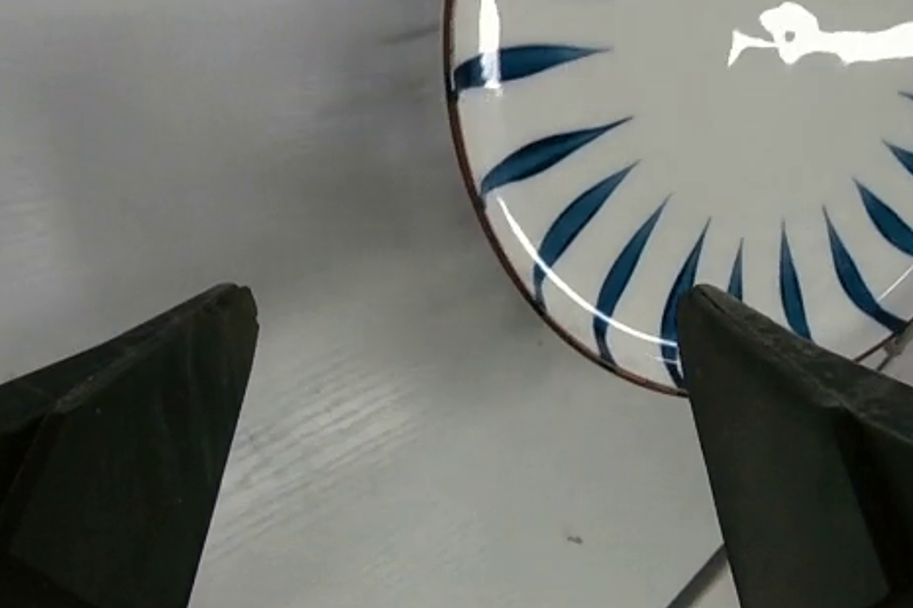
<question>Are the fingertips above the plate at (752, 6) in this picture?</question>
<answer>No.</answer>
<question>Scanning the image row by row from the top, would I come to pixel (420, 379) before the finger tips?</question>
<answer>No.</answer>
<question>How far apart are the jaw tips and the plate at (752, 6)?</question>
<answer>The plate at (752, 6) is 4.9 in away.</answer>
